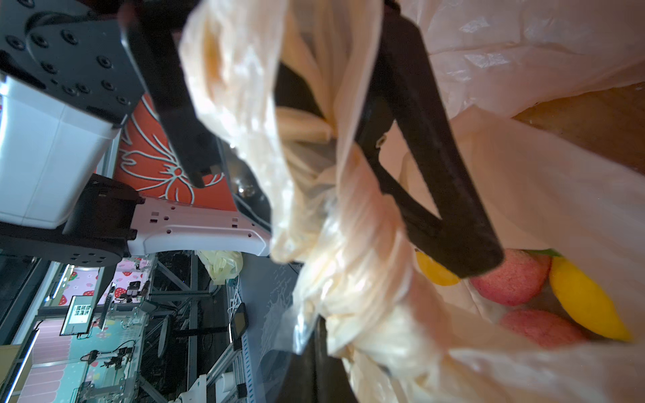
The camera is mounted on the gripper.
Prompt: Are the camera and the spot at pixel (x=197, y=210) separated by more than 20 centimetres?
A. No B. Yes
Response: B.

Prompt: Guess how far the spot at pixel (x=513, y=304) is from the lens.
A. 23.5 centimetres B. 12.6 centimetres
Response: A.

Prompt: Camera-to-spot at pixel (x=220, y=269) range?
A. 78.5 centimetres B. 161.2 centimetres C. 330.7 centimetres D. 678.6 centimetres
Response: A.

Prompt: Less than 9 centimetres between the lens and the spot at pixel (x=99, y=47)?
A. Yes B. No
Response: B.

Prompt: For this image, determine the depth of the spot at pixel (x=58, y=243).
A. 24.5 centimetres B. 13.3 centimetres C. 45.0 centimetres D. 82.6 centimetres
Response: A.

